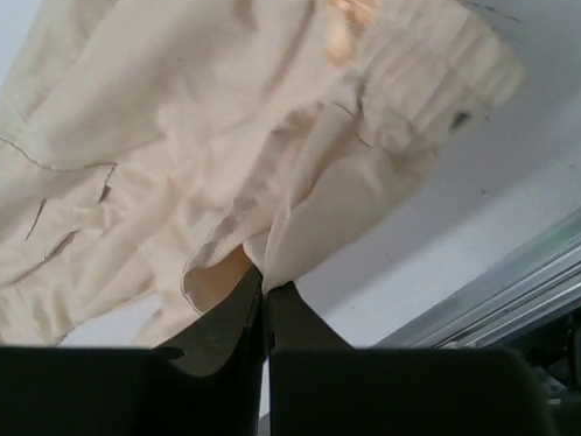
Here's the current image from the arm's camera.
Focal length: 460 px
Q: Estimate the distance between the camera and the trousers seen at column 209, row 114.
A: 32.0 centimetres
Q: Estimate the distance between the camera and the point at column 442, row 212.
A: 32.8 centimetres
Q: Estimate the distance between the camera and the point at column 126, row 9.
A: 28.4 centimetres
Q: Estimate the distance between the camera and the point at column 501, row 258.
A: 32.9 centimetres
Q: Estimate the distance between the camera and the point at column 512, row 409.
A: 3.1 centimetres
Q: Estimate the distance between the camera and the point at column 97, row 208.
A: 41.9 centimetres
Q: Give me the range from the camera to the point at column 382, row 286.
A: 38.6 centimetres
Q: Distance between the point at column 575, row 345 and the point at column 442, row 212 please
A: 12.1 centimetres
